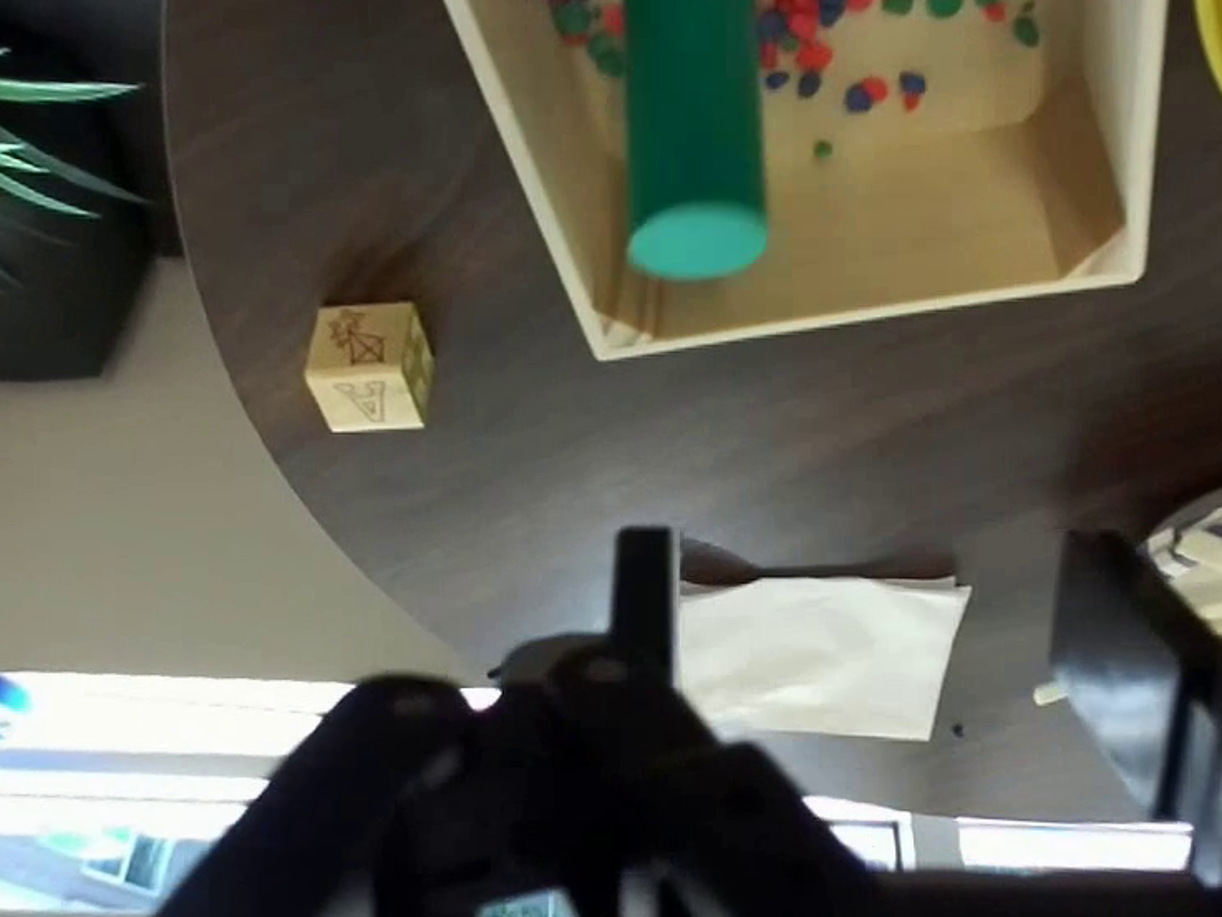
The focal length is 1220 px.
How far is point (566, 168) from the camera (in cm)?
27.9
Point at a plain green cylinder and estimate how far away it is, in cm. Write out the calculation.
Position in the image: (695, 150)
Endpoints: (625, 115), (759, 113)
Apparent size = sqrt((759 - 625)**2 + (115 - 113)**2) = 134 px
Actual size ~ 2.9 cm
Depth = focal length * actual size / apparent size = 1220 * 2.9 / 134 = 26.4 cm
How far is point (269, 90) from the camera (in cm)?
31.1
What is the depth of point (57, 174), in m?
1.130
